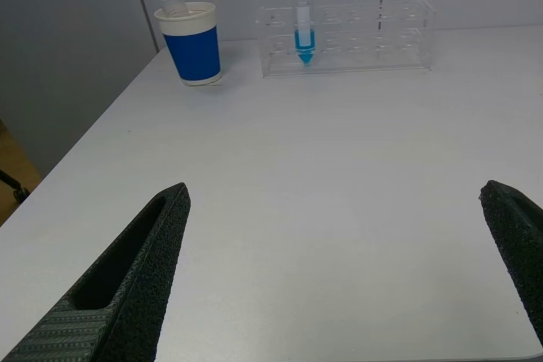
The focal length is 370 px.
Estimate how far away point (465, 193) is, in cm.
31.9
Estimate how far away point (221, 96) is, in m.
0.49
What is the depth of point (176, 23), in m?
0.46
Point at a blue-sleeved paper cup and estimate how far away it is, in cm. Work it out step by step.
Location: (190, 30)
Edges: (168, 49), (217, 38)
Size in pixels = √((217 - 168)² + (49 - 38)²) = 50 px
Physical size ≈ 6.5 cm
Depth = focal length × physical size / size in pixels = 370 × 6.5 / 50 = 48.1 cm
